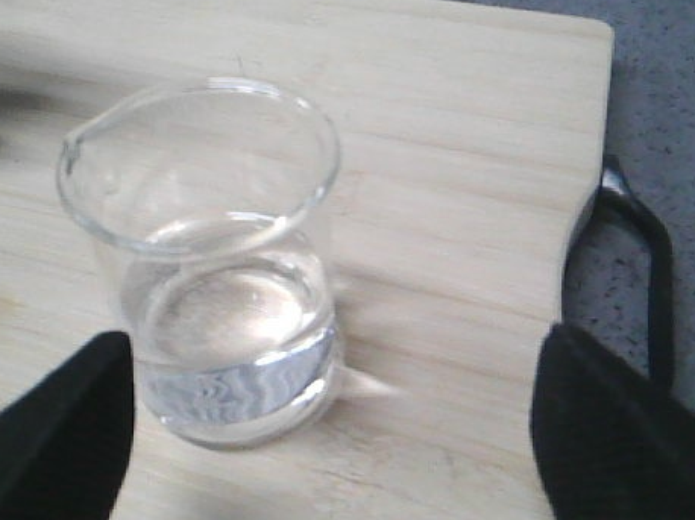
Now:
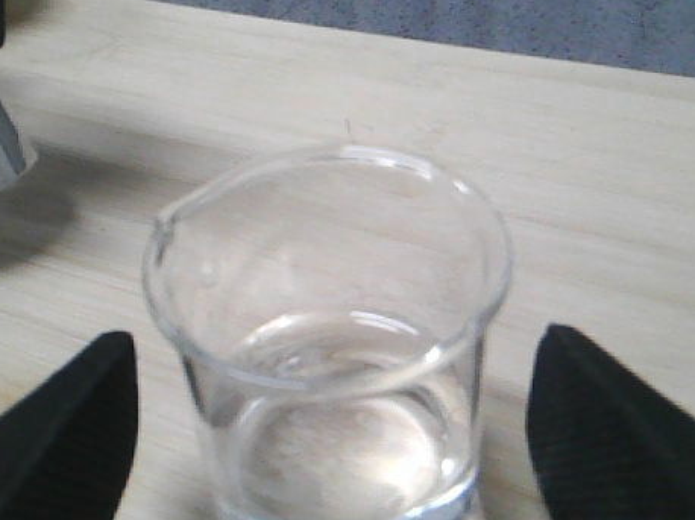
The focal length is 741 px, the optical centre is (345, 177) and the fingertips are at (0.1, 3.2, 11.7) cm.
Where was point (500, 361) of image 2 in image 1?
[363, 251]
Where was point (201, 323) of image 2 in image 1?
[108, 222]
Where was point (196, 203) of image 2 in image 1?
[97, 128]
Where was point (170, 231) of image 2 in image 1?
[76, 149]
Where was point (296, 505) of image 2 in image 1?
[194, 357]
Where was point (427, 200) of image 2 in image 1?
[278, 118]
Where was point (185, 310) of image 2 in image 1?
[94, 211]
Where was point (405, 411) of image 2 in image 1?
[279, 286]
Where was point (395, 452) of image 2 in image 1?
[270, 315]
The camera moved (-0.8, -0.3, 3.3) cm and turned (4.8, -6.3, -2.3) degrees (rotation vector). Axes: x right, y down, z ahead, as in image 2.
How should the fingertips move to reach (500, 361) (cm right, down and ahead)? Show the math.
Same point in image 1: (363, 251)
Lens distortion: small
Without the rotation = (363, 251) rotated by (-4.8, 6.3, 2.3) degrees = (441, 318)
Parallax in x = 441 − 500 = -59 px
Pixels from centre = 441 − 345 = 96 px
Depth = (focal length × move right − pixels from centre × move ahead) / parallax = (741 × (-0.8) − 96 × 3.3) / (-59) = (-592.8 − 316.8) / (-59) = -909.6 / (-59) = 15.4 cm
Right of the camera = (x − centre x) × depth / focal length = (500 − 345) × 15.4 / 741 = 3.2 cm
Down from the camera = (y − centre y) × depth / focal length = (361 − 177) × 15.4 / 741 = 3.8 cm
From the fingertips = (right, down, depth) − fingertips = (3.2, 3.8, 15.4) − (0.1, 3.2, 11.7) = (3.1, 0.6, 3.7) cm
Between the fingers? no
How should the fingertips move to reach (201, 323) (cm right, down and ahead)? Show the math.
Same point in image 1: (108, 222)
Lens distortion: small
Without the rotation = (108, 222) rotated by (-4.8, 6.3, 2.3) degrees = (191, 275)
Parallax in y = 275 − 323 = -48 px
Pixels from centre = 275 − 177 = 98 px
Depth = (focal length × move down − pixels from centre × move ahead) / parallax = (741 × (-0.3) − 98 × 3.3) / (-48) = (-222.3 − 323.4) / (-48) = -545.7 / (-48) = 11.4 cm
Right of the camera = (x − centre x) × depth / focal length = (201 − 345) × 11.4 / 741 = -2.2 cm
Down from the camera = (y − centre y) × depth / focal length = (323 − 177) × 11.4 / 741 = 2.2 cm
From the fingertips = (right, down, depth) − fingertips = (-2.2, 2.2, 11.4) − (0.1, 3.2, 11.7) = (-2.3, -1.0, -0.3) cm
Between the fingers? maybe
